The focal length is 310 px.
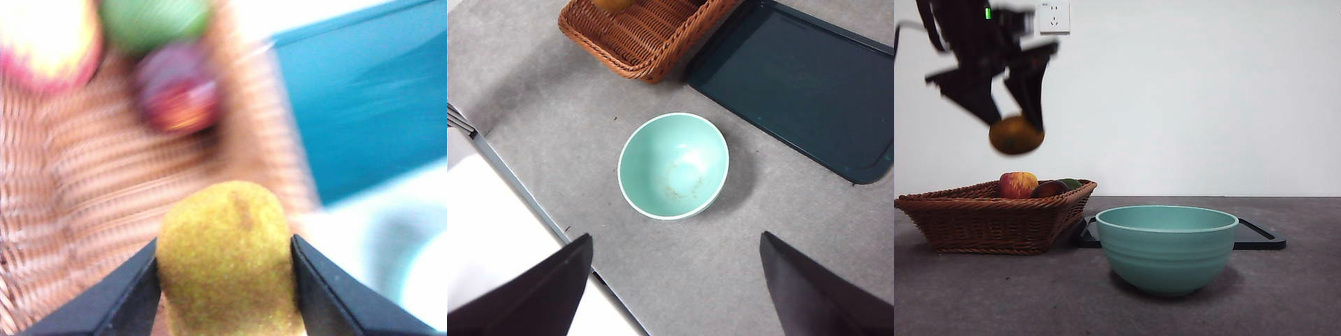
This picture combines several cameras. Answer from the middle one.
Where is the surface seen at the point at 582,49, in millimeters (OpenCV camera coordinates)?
(-148, -185, 498)

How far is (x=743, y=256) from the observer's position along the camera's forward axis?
32.7 cm

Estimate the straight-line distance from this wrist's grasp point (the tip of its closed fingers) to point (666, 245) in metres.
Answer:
0.237

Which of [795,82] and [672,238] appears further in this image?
[795,82]

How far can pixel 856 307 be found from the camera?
0.072 metres

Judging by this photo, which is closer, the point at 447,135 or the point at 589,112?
the point at 589,112

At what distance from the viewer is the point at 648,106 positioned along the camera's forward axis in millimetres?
427

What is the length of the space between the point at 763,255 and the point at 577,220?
0.316 meters

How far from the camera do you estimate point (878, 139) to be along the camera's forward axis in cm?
33.1

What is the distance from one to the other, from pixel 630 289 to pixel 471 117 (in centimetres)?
38.3

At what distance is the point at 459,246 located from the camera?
1.384 ft

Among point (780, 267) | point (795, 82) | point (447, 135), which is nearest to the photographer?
point (780, 267)

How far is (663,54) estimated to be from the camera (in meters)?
0.375

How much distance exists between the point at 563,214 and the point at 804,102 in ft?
1.060

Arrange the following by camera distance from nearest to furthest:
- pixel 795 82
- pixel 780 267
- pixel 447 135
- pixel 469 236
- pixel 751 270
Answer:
1. pixel 780 267
2. pixel 751 270
3. pixel 795 82
4. pixel 469 236
5. pixel 447 135

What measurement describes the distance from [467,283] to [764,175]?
0.392 meters

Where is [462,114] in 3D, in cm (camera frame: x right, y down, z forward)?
(-34.6, -8.5, 51.3)

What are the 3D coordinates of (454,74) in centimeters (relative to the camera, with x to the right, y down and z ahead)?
(-39.1, -16.3, 55.6)

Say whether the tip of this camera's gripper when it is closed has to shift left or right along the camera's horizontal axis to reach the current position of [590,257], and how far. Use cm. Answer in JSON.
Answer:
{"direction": "left", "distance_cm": 3.4}

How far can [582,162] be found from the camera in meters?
0.421

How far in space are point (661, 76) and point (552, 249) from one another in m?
0.260

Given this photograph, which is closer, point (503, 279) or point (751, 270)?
point (751, 270)

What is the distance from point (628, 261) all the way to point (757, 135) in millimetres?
208

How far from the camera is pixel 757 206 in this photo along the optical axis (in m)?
0.343

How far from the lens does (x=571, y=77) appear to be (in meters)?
0.482

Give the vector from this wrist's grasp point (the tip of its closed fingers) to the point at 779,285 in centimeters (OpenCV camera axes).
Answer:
(3.3, 0.9, -1.9)

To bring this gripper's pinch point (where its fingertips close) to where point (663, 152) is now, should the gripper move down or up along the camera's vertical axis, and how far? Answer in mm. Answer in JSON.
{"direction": "up", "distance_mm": 47}
